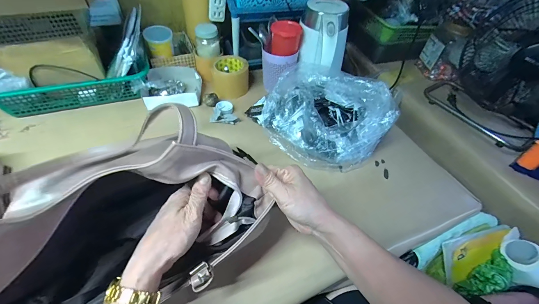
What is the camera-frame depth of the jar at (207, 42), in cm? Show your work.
Edge pixels: (208, 22), (208, 58)
Physical span across the line of sight ≈ 9.7 cm
Span in pixels = 58 - 22 = 36 px
Focal length ≈ 250 px
Depth = focal length * physical span / span in pixels = 250 * 9.7 / 36 = 67.4 cm
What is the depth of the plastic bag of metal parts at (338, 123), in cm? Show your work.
Edge pixels: (265, 98), (389, 130)
Physical span across the line of sight ≈ 27.9 cm
Span in pixels = sqrt((389 - 265)^2 + (130 - 98)^2) = 128 px
Depth = focal length * physical span / span in pixels = 250 * 27.9 / 128 = 54.5 cm
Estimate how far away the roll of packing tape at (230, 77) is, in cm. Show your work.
Edge pixels: (230, 55), (230, 100)
Physical span across the line of sight ≈ 12.3 cm
Span in pixels = 100 - 55 = 45 px
Depth = focal length * physical span / span in pixels = 250 * 12.3 / 45 = 68.3 cm
